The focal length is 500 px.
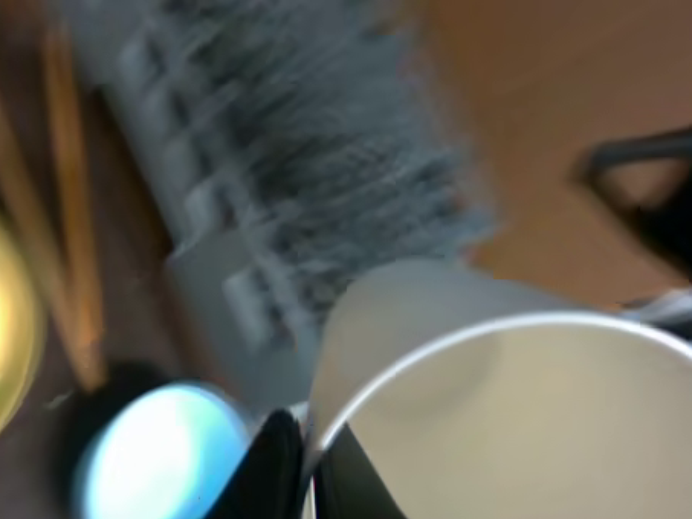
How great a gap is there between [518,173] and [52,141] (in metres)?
0.70

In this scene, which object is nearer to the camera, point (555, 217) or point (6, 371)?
point (6, 371)

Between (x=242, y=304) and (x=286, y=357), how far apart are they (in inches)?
2.04

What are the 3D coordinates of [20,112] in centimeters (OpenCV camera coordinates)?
(-22.7, -10.3, 32.5)

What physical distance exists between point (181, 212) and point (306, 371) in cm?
15.2

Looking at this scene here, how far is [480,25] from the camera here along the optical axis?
0.79m

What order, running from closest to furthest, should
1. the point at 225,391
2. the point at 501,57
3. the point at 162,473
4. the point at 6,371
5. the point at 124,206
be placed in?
the point at 6,371 < the point at 162,473 < the point at 124,206 < the point at 225,391 < the point at 501,57

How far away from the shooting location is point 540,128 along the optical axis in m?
0.80

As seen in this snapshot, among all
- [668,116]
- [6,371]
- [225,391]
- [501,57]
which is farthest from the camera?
[501,57]

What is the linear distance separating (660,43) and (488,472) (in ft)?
2.55

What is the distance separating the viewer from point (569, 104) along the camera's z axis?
0.78m

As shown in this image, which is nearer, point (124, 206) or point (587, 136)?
point (124, 206)

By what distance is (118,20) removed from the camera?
343 mm

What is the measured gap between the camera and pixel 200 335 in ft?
1.29

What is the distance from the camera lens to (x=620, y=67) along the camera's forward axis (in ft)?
2.40

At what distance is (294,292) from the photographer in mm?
348

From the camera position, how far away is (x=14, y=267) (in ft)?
0.95

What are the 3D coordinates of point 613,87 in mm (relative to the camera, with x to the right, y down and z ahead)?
(381, -246, 745)

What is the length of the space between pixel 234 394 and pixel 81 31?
1.009 feet

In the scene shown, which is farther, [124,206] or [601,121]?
[601,121]

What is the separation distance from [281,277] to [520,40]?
627 millimetres

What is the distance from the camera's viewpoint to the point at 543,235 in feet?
2.82

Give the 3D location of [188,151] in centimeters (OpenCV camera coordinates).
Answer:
(-11.7, -7.9, 35.8)
